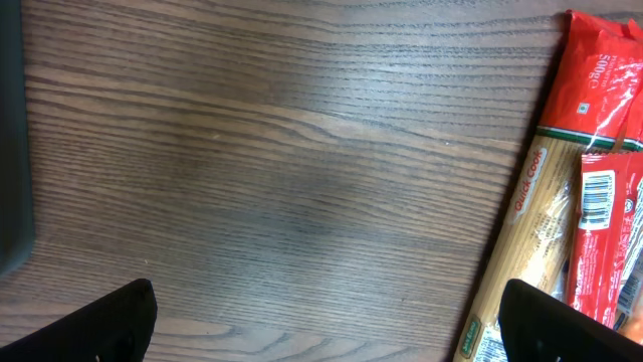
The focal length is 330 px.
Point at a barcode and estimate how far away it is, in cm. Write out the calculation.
Position in the image: (597, 202)
Opposite edges: (595, 229), (599, 171)
Apparent size = √((599 - 595)² + (229 - 171)²) = 58 px
True size ≈ 3.3 cm
Distance = focal length × true size / apparent size = 330 × 3.3 / 58 = 18.8 cm
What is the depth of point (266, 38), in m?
0.190
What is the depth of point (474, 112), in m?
0.204
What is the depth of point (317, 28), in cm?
18.9
